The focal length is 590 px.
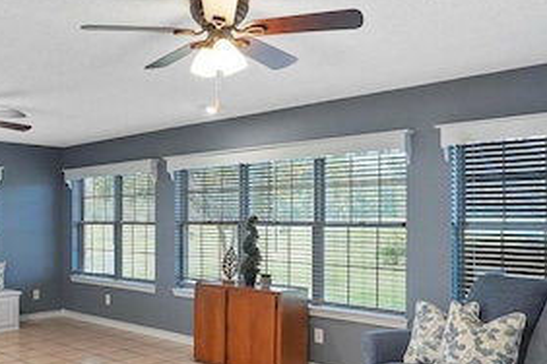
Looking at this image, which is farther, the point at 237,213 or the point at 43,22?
the point at 237,213

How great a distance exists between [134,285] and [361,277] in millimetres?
3210

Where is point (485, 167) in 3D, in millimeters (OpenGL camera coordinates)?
(1521, 93, -4695)

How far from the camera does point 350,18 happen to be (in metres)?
2.46

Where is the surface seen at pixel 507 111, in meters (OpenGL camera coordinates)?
(1.61, 0.49, -4.57)

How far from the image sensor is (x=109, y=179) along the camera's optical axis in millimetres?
7776

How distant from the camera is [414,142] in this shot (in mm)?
5017

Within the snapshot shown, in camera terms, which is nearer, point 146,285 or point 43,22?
point 43,22

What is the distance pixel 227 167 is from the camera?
20.8ft

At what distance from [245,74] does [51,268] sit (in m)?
5.21

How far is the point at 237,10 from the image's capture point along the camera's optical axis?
8.78 feet

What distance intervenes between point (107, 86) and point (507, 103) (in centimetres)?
294

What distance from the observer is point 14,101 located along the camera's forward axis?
4.95m

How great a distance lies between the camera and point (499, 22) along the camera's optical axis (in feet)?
11.3

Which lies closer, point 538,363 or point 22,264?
point 538,363

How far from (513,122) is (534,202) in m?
0.57

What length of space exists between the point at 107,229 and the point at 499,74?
17.0ft

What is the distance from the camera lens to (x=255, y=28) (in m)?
2.58

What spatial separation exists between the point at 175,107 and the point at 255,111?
0.82 m

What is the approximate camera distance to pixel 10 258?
7626 millimetres

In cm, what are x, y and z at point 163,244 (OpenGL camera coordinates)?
(-134, -76, -690)

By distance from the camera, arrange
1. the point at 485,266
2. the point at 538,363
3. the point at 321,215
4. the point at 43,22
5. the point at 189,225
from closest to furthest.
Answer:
the point at 43,22
the point at 538,363
the point at 485,266
the point at 321,215
the point at 189,225

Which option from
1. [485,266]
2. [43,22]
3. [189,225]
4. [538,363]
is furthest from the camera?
[189,225]
